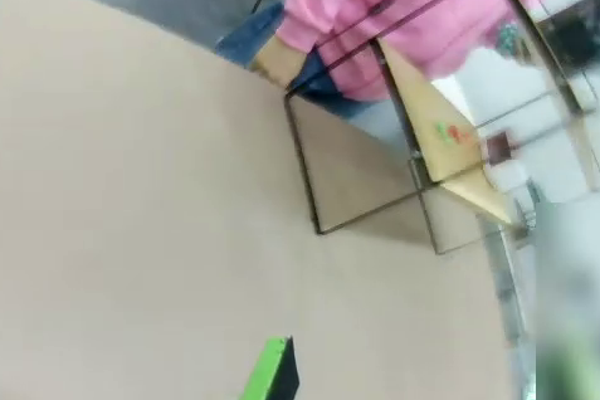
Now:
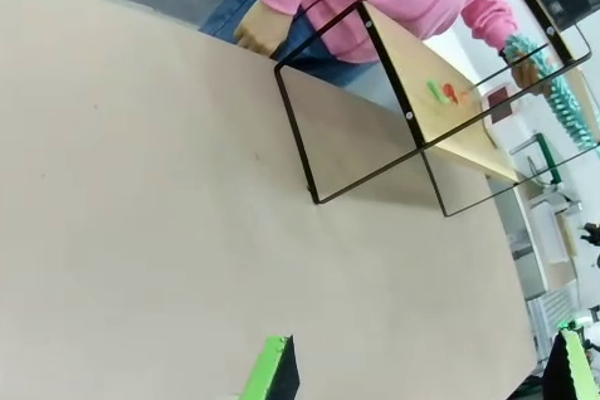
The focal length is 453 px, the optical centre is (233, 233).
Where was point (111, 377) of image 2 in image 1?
[114, 394]
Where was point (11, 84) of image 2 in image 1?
[33, 87]
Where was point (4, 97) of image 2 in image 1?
[25, 99]
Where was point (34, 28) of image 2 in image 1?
[58, 33]
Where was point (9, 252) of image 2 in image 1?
[21, 258]
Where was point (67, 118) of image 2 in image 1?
[85, 128]
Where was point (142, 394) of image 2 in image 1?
out of view
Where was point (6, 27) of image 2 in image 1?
[31, 28]
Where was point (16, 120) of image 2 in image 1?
[36, 124]
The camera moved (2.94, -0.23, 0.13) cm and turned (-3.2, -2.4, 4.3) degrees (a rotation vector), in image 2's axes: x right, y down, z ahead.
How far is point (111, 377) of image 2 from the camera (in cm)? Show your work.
Match in image 1: (114, 394)
Lens distortion: too large to triangulate
Depth ~ 36.2 cm
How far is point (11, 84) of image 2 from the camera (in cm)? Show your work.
Match in image 1: (33, 87)
Lens distortion: too large to triangulate
Depth ~ 38.5 cm
